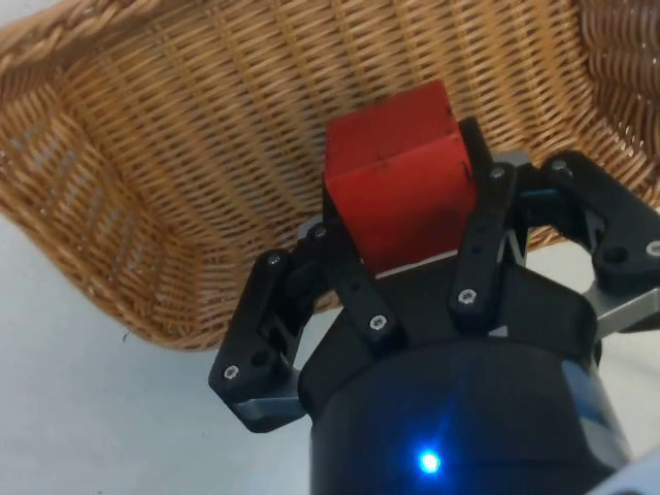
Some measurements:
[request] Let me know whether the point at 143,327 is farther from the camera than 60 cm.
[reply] no
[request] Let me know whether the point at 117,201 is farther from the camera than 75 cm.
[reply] no
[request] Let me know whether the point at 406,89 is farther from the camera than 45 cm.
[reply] no
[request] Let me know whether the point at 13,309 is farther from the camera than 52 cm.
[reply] no
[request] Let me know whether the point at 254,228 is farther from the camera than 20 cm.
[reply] yes
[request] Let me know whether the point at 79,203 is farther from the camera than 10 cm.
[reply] yes
